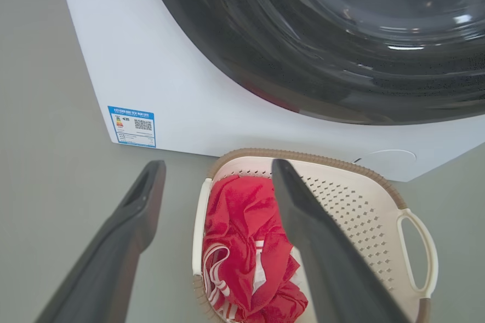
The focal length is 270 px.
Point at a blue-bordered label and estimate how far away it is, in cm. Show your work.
Pixel: (132, 121)
Edge pixels: (112, 124), (154, 129)
Span in the image = √((154 - 112)² + (129 - 124)²) = 42 px
Physical span ≈ 7.3 cm
Distance from the camera = focal length · physical span / span in the image = 270 · 7.3 / 42 = 46.9 cm
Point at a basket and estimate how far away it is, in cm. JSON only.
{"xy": [361, 200], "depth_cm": 43.7}
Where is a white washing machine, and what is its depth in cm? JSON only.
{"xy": [366, 51], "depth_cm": 28.3}
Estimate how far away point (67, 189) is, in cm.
46.8
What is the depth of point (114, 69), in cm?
34.3
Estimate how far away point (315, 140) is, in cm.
45.1
